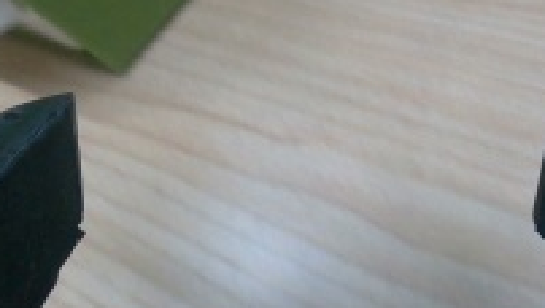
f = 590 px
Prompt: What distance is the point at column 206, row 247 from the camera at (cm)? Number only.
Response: 16

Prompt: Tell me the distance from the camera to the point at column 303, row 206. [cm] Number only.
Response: 17

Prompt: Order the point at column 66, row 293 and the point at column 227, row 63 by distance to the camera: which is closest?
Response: point at column 66, row 293

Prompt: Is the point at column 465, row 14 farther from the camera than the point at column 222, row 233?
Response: Yes

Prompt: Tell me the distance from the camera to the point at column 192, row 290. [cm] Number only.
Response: 15

